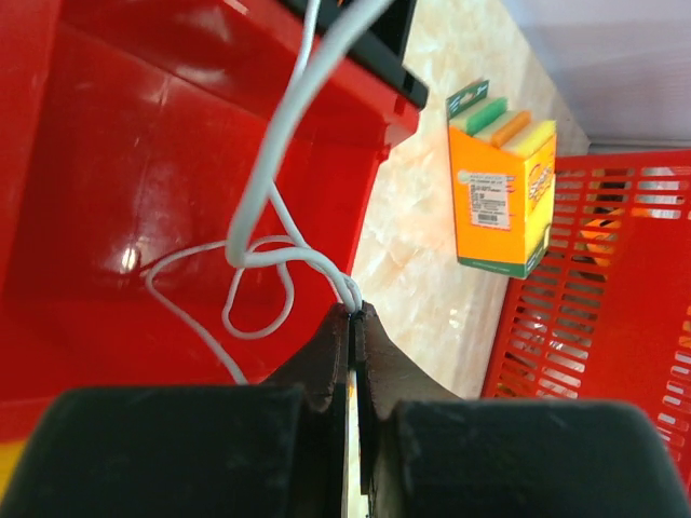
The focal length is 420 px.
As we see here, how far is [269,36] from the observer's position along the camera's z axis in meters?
0.120

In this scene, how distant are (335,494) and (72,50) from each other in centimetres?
16.4

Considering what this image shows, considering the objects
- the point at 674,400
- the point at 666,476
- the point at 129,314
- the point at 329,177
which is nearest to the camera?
the point at 666,476

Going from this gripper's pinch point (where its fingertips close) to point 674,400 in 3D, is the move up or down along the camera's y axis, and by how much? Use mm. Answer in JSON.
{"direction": "down", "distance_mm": 121}

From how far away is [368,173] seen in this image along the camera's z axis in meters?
0.217

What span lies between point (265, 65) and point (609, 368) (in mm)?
480

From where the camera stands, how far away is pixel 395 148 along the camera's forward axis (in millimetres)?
304

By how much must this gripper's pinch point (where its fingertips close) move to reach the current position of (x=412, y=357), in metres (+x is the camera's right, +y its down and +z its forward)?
(0.057, 0.072, 0.243)

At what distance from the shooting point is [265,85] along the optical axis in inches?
6.39

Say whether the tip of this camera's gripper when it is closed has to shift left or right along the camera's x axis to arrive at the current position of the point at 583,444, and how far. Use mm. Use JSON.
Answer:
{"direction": "right", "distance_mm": 16}

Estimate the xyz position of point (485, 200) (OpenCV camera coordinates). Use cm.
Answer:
(11.5, -5.1, 36.2)

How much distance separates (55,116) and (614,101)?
2.224 ft

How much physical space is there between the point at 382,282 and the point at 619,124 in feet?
1.908

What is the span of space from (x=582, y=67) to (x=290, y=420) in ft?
2.013

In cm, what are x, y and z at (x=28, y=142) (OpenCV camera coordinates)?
(-6.4, -2.3, 8.3)

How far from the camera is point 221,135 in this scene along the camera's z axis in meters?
0.196

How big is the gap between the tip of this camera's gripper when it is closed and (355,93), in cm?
7.8

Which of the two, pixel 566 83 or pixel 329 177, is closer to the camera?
pixel 329 177

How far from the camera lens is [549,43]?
472 mm

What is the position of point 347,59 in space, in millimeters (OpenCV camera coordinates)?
(-1, -68, 143)

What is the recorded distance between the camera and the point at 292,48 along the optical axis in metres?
0.126

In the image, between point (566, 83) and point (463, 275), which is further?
point (566, 83)

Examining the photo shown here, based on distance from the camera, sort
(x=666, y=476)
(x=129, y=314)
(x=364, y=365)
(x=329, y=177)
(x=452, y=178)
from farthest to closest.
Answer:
(x=452, y=178), (x=329, y=177), (x=129, y=314), (x=364, y=365), (x=666, y=476)

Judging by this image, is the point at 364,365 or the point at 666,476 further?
the point at 364,365

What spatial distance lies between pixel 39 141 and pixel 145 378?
9.0cm

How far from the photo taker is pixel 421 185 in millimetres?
341

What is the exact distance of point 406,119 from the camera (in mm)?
173
